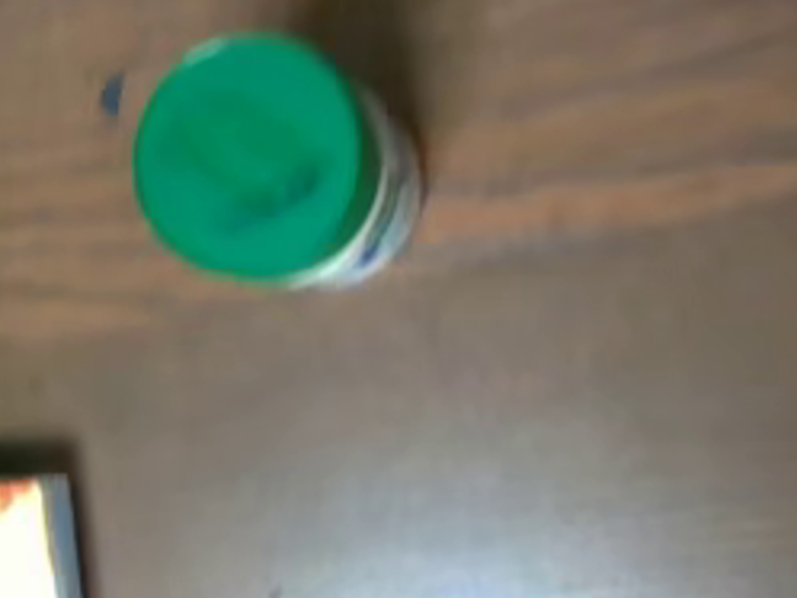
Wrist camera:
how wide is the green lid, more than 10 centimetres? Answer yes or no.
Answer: no
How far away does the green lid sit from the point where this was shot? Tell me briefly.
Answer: Somewhere near 28 centimetres.
